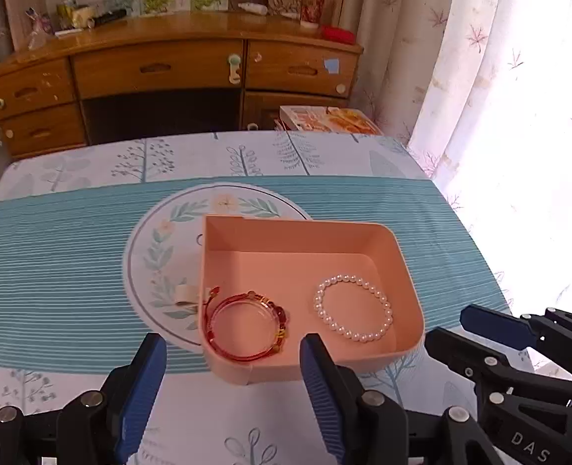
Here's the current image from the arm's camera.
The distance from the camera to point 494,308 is 30 centimetres.
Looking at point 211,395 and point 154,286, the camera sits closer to point 211,395.
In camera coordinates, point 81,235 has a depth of 27 centimetres.
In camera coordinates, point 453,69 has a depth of 52 centimetres.
